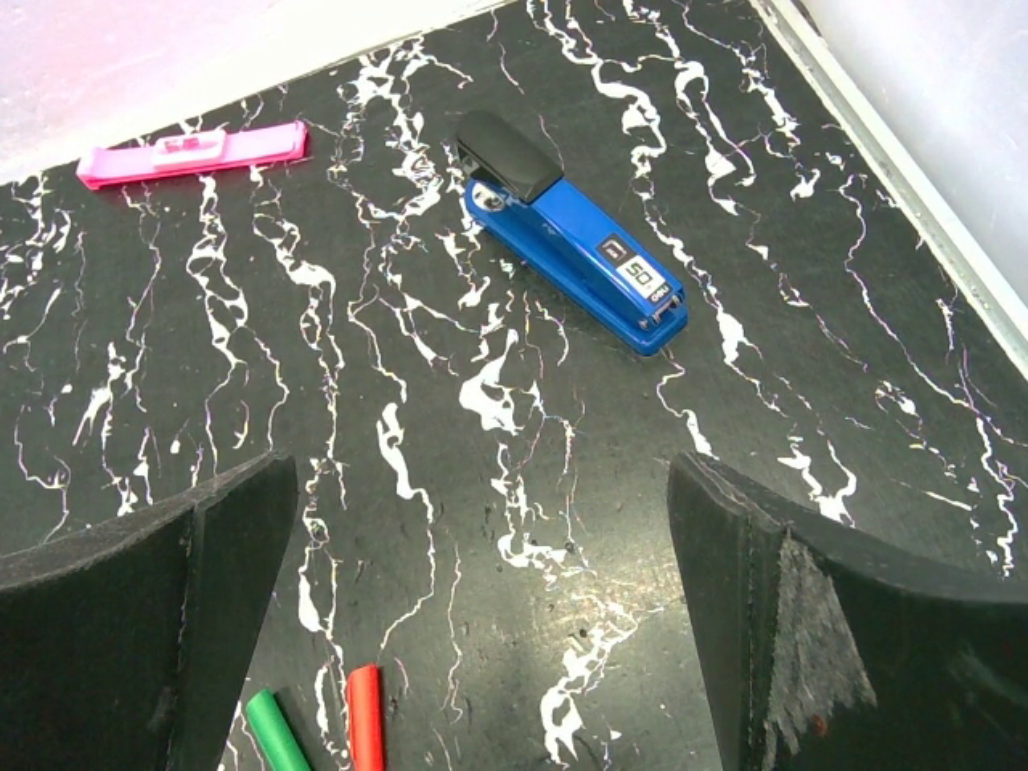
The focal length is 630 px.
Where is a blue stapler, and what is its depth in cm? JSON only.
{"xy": [579, 259], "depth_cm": 30.6}
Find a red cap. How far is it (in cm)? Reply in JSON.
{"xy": [367, 713], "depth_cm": 26.1}
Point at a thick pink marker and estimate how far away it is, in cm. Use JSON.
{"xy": [195, 156], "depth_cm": 41.6}
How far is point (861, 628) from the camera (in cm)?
7.3
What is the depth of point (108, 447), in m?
0.347
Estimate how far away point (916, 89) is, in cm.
35.8
